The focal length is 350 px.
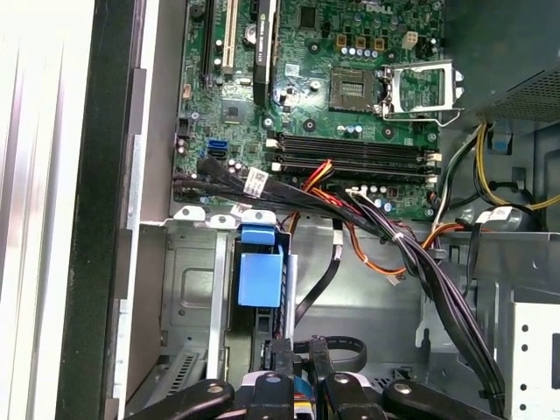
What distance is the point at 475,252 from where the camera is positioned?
25.2cm

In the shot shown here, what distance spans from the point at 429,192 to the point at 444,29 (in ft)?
0.541

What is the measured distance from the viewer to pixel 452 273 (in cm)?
29.0

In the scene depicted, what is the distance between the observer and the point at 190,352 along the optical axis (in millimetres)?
310

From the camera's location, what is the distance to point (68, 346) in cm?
14.9

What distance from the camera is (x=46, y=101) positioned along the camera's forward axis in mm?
323

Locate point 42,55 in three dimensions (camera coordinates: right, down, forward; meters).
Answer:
(-0.223, -0.150, 0.325)

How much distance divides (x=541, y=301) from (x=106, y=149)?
0.249 m

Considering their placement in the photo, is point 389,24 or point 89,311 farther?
point 389,24

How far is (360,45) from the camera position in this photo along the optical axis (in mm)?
321

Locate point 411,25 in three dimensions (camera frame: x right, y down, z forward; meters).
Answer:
(0.129, -0.182, 0.333)

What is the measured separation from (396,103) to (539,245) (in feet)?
0.570

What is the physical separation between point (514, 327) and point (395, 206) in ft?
0.525

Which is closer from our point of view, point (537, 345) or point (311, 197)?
point (537, 345)

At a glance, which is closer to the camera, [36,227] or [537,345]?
[537,345]

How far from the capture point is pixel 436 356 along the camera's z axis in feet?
1.031

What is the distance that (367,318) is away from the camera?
1.097ft
